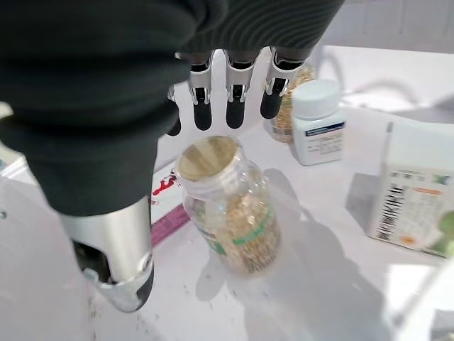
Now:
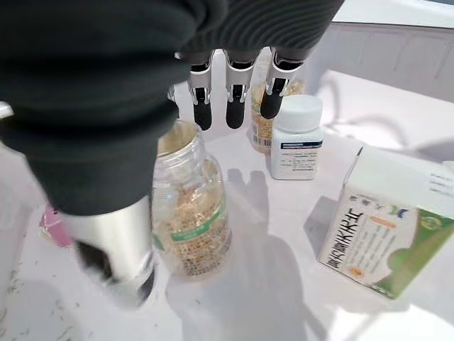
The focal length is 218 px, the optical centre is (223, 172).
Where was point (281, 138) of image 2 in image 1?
[304, 126]
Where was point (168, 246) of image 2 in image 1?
[228, 250]
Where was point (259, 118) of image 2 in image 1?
hidden
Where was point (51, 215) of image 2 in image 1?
hidden
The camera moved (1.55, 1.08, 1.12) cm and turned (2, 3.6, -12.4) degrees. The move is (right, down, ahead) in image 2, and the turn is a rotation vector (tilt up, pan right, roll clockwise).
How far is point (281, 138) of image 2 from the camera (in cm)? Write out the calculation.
Same point in image 1: (304, 126)
Lens distortion: small
With the camera's turn undone = (304, 126) rotated by (-2, -3.6, 12.4) degrees = (295, 151)
Shift in x = 295 - 281 = 14 px
Pixels from centre = 295 - 223 = 72 px
Depth = (focal length × move right - pixels from centre × move ahead) / shift = (218 × 1.55 - 72 × 1.12) / 14 = (337.9 - 80.64) / 14 = 257.26 / 14 = 18.4 cm
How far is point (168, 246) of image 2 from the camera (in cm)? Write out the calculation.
Same point in image 1: (228, 250)
Lens distortion: small
With the camera's turn undone = (228, 250) rotated by (-2, -3.6, 12.4) degrees = (196, 257)
Shift in x = 196 - 168 = 28 px
Pixels from centre = 196 - 223 = -27 px
Depth = (focal length × move right - pixels from centre × move ahead) / shift = (218 × 1.55 - (-27) × 1.12) / 28 = (337.9 - (-30.24)) / 28 = 368.14 / 28 = 13.1 cm
